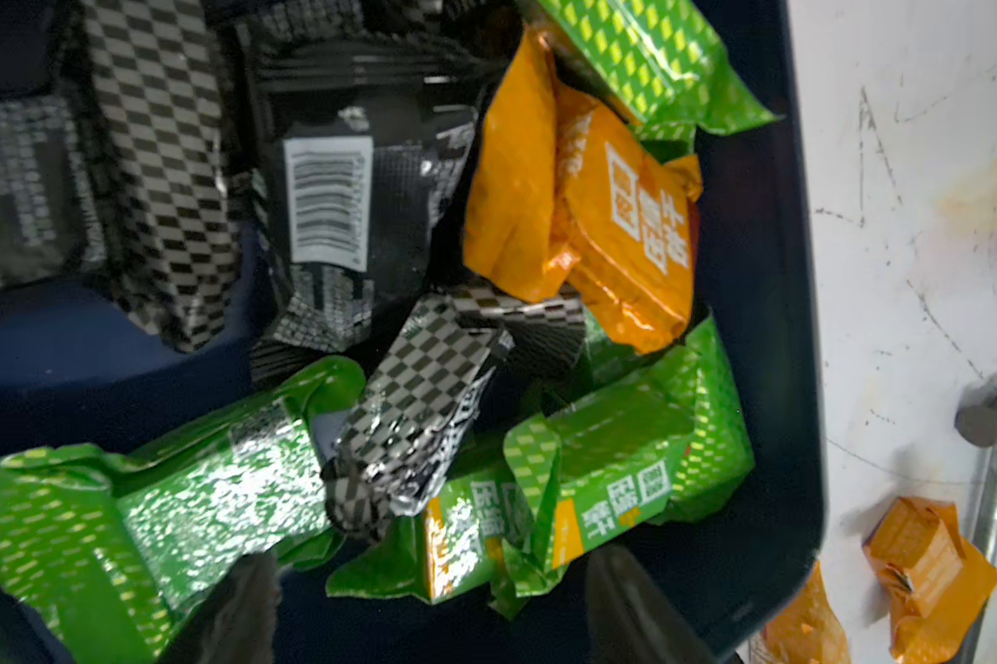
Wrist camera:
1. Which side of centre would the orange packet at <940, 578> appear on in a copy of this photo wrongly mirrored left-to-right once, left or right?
left
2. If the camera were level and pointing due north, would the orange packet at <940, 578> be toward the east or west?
east
